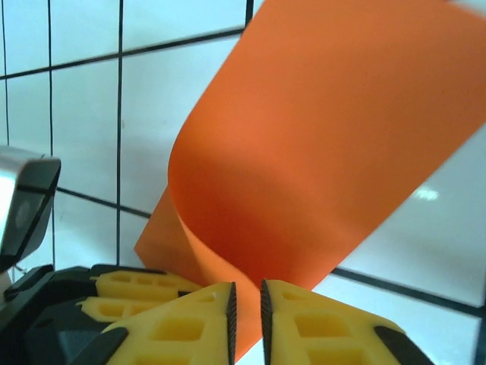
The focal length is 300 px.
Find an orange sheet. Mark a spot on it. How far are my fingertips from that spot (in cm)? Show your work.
Where the fingertips would meet: pixel (249, 296), depth ≈ 9.3 cm
Orange sheet: pixel (339, 100), depth ≈ 11.5 cm
Ahead = object depth - fingertip depth = 11.5 - 9.3 = 2.2 cm
Right of the fingertips ≈ 3.5 cm
Down from the fingertips ≈ -6.7 cm
Distance = sqrt(ahead^2 + right^2 + down^2) = sqrt(2.2^2 + 3.5^2 + (-6.7)^2) = 7.9 cm
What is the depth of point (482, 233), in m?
0.09
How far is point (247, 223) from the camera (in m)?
0.14
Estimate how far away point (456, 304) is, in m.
0.10
